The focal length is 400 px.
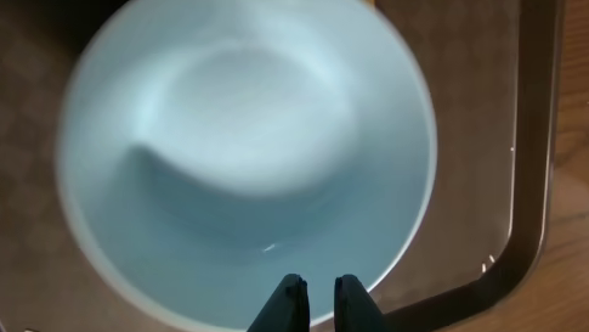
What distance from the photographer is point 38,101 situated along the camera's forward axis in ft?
0.508

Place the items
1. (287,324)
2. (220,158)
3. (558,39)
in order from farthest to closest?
1. (558,39)
2. (220,158)
3. (287,324)

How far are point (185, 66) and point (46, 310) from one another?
4.98 inches

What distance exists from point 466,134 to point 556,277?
147mm

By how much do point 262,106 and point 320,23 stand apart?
0.041 meters

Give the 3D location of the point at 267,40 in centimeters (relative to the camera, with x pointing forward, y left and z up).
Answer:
(15.3, 1.0, 4.9)

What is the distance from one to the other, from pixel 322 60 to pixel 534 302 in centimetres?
24.1

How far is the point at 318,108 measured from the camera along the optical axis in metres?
0.167

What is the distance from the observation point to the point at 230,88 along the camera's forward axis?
16.0 centimetres

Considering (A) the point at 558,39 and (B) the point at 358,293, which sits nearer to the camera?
(B) the point at 358,293

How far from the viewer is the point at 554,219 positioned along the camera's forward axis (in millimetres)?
252

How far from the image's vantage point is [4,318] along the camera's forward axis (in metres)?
0.177

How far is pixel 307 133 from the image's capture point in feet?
0.556

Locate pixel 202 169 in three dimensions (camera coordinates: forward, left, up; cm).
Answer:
(16.5, 3.8, -0.1)

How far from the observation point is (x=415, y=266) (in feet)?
0.747

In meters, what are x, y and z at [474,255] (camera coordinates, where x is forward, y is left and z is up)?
(0.237, -0.111, -0.055)

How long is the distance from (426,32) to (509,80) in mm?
59

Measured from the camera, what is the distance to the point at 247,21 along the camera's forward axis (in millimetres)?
145

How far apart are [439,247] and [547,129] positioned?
0.292 ft

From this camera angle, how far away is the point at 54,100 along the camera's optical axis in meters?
0.156

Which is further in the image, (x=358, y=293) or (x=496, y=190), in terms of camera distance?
(x=496, y=190)

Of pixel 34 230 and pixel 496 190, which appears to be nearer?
pixel 34 230

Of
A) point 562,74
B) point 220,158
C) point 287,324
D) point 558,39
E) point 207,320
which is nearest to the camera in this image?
point 287,324
